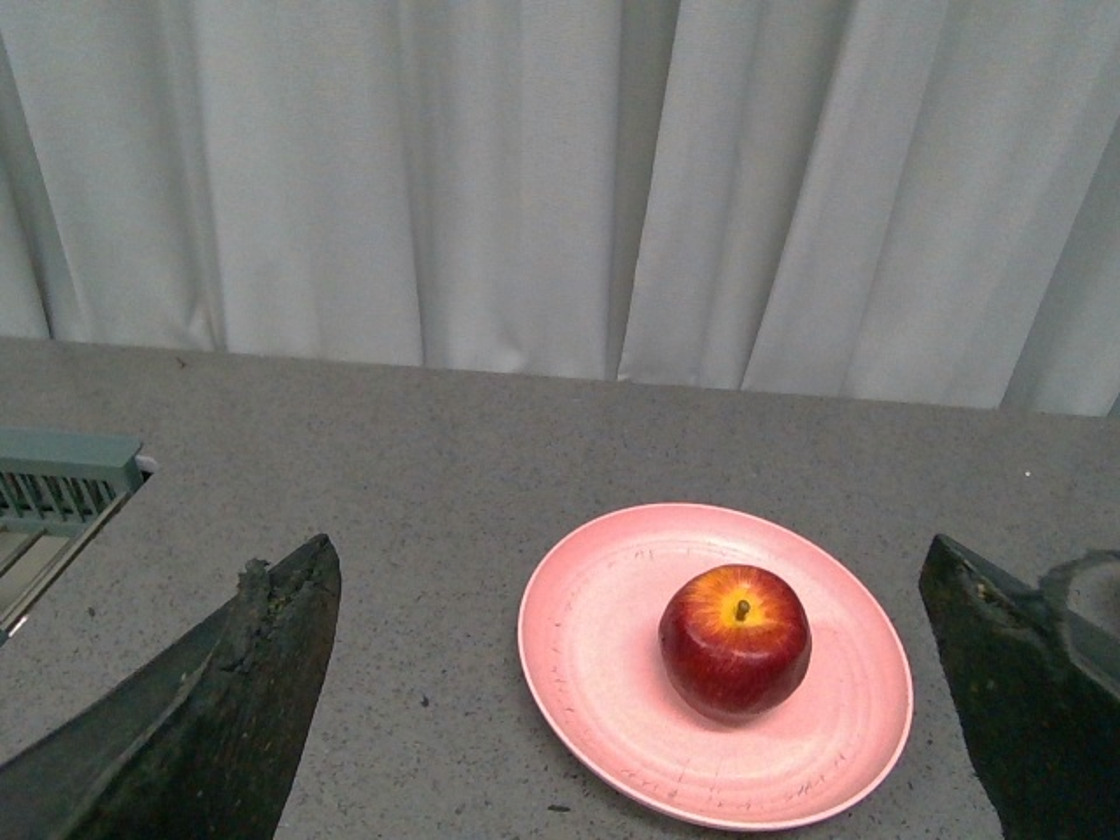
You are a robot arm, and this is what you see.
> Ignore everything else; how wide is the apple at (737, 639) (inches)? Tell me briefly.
The breadth of the apple at (737, 639) is about 3.1 in.
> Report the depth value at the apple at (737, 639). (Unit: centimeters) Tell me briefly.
From where the picture was taken, the apple at (737, 639) is about 35.3 cm away.
